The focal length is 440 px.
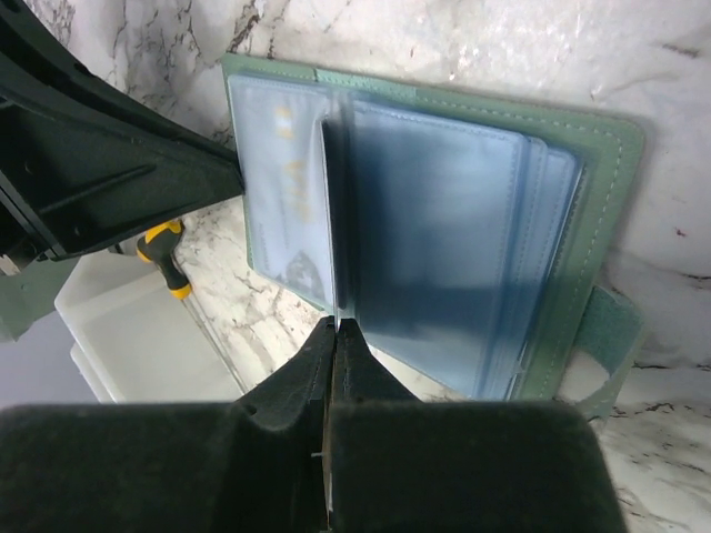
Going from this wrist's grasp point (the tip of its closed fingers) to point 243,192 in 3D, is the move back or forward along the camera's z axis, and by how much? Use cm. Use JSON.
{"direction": "forward", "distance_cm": 4.6}

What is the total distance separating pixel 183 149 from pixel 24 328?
29.6 cm

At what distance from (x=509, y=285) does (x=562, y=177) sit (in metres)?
0.04

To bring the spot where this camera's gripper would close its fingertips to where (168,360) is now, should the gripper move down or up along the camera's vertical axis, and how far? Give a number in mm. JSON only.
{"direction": "down", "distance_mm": 50}

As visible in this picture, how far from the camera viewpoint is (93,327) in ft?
1.02

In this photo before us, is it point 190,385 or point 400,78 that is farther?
point 190,385

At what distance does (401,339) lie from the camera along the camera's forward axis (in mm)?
163

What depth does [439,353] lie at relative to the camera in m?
0.15

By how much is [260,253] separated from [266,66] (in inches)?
3.25

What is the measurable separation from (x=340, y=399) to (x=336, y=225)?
3.11 inches

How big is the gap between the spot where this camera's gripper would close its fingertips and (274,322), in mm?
118

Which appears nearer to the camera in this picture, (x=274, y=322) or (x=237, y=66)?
(x=237, y=66)

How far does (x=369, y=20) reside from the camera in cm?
12.8

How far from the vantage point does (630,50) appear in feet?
0.29

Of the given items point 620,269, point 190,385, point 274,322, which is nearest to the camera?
point 620,269

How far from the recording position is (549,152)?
0.10 metres

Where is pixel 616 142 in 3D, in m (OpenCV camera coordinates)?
(0.058, -0.029, 0.097)

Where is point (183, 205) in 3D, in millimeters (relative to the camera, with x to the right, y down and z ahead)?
(-77, -28, 192)

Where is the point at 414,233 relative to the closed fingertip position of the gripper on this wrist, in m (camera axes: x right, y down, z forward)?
(0.023, -0.031, -0.011)

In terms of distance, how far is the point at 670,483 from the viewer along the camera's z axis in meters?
0.12

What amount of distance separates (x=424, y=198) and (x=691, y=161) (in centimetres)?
6.4

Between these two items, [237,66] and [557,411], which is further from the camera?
[237,66]

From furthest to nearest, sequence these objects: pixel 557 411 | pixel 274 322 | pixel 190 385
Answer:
1. pixel 190 385
2. pixel 274 322
3. pixel 557 411

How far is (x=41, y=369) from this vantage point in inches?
29.97

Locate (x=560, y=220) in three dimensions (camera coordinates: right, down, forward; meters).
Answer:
(0.050, -0.012, 0.107)

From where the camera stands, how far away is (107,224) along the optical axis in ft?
0.63

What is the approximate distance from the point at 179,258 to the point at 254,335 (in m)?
0.09
